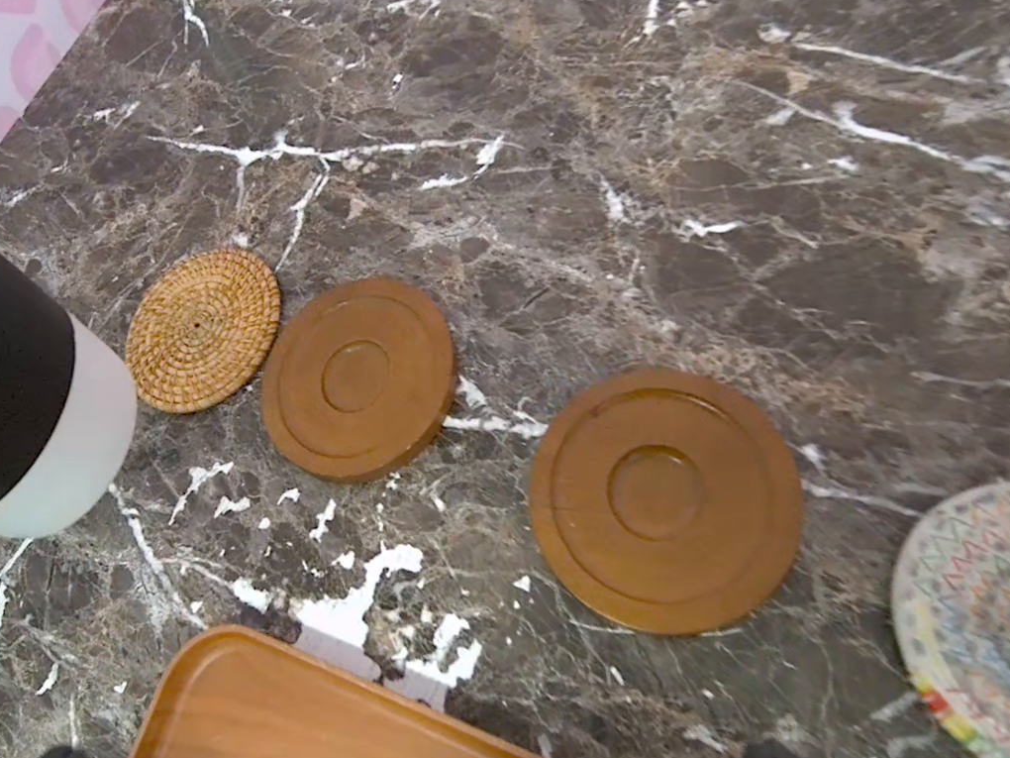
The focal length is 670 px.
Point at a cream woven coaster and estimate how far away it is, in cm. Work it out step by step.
Position in the image: (207, 315)
Edge pixels: (162, 410), (243, 249)
Size in the image = sqrt((243 - 162)^2 + (410 - 249)^2) = 180 px
Physical size: about 10.5 cm
Distance from the camera = focal length * physical size / size in the image = 670 * 10.5 / 180 = 39.1 cm
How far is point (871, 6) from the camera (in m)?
0.360
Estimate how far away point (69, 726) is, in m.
0.339
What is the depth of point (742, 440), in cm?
28.4
